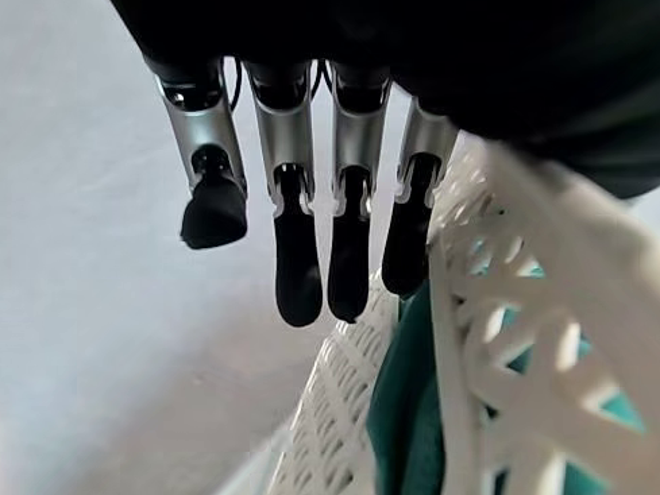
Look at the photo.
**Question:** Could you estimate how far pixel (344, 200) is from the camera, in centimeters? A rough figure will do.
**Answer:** about 14 cm

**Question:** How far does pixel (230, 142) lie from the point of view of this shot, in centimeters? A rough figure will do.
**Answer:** about 12 cm

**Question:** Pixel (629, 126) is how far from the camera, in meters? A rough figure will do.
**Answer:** about 0.08 m

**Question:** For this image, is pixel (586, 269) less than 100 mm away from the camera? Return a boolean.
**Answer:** true

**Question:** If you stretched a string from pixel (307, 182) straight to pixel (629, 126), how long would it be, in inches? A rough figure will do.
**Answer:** about 3 in

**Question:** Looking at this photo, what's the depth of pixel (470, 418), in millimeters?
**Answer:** about 73 mm

